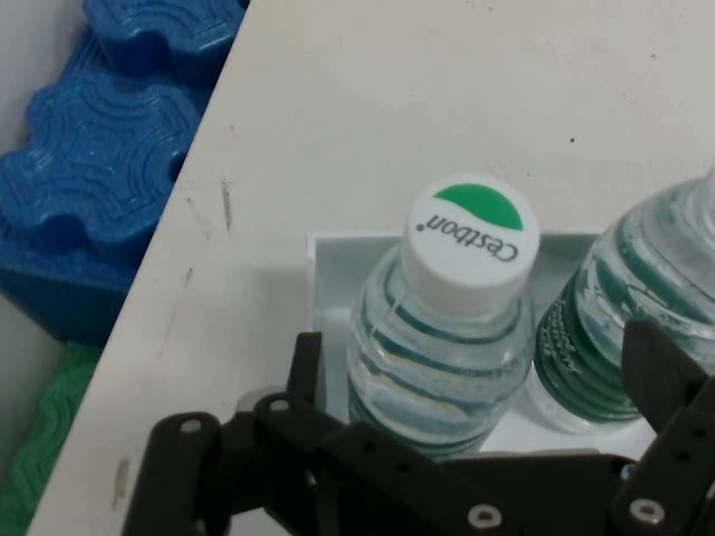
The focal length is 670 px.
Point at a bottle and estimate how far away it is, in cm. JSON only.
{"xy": [440, 340], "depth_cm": 17.8}
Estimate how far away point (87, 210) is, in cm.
42.3
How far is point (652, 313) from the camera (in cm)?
21.6
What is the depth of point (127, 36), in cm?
48.0
